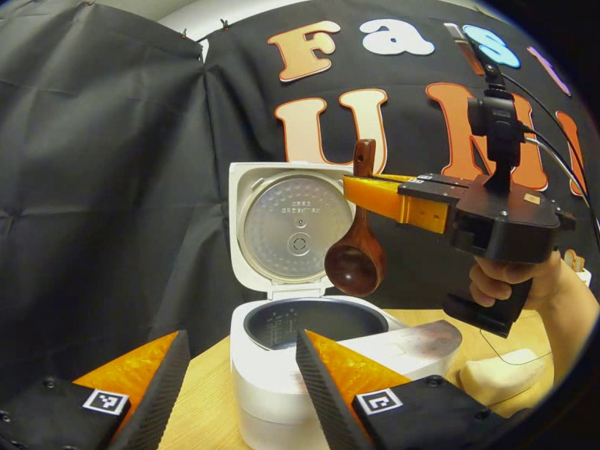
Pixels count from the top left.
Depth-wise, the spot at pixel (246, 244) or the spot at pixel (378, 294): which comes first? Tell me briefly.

Going with the spot at pixel (246, 244).

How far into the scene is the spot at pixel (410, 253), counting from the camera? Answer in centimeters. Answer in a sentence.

I'd estimate 64.6cm.

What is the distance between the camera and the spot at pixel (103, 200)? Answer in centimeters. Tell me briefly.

Somewhere near 49.1cm.

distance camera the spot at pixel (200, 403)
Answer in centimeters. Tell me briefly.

Estimated at 29.2cm.

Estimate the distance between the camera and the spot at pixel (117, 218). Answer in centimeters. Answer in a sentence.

It's 53.3cm away.

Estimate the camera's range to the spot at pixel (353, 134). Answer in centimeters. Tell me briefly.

Roughly 64.6cm.

